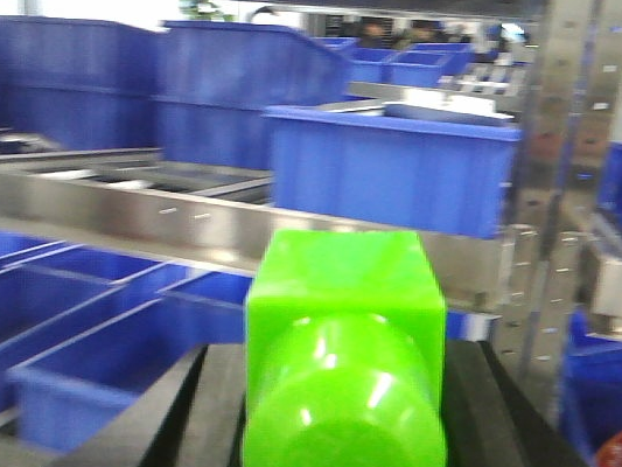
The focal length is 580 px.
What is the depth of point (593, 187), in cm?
77.7
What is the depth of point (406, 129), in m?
0.784
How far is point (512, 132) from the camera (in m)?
0.756
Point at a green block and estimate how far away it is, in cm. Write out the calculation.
Position in the image: (344, 348)
Edge pixels: (246, 375), (442, 375)
Size in pixels = 442 - 246 = 196 px
Actual size ≈ 3.2 cm
Depth = focal length × actual size / size in pixels = 580 × 3.2 / 196 = 9.5 cm
